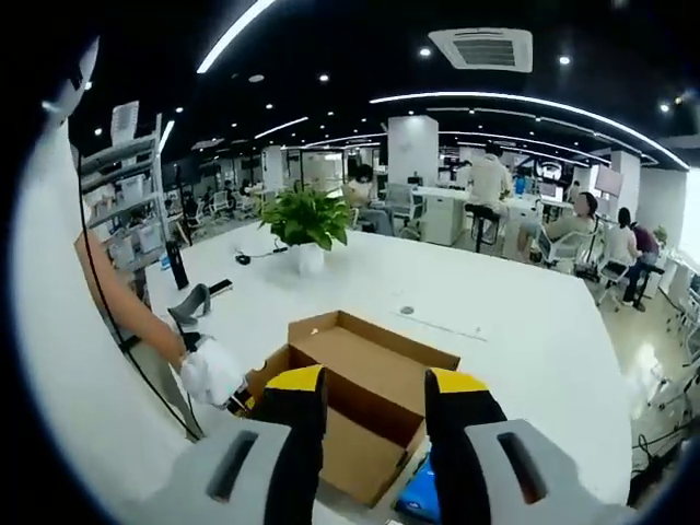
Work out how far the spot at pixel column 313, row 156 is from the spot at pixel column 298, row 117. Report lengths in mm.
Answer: 1149 millimeters
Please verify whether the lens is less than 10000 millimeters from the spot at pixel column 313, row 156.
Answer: yes
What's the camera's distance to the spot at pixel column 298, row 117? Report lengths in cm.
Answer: 431.0 centimeters
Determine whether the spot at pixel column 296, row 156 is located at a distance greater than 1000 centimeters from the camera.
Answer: no
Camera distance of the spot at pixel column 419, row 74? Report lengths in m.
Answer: 2.575 meters
